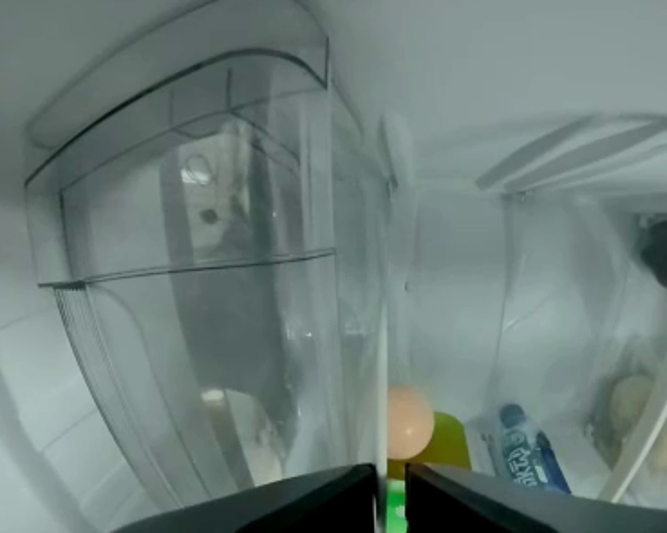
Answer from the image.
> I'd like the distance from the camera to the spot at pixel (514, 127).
~137 millimeters
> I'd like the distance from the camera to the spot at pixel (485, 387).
~352 millimeters
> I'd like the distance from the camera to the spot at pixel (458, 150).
~199 millimeters
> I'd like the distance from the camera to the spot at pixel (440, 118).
~145 millimeters
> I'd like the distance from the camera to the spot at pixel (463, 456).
~242 millimeters
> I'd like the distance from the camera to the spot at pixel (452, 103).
~125 millimeters
